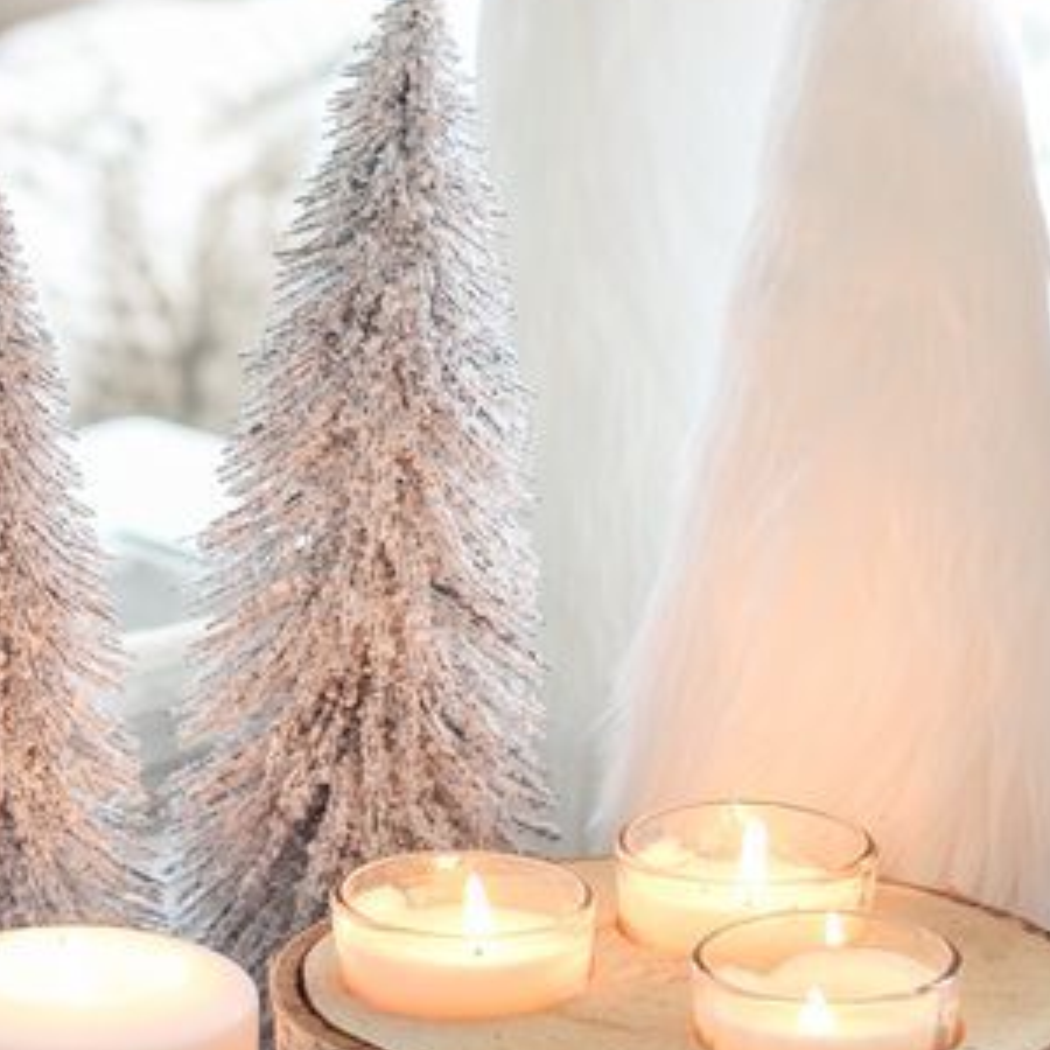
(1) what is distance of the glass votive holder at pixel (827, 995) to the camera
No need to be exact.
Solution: 108 centimeters
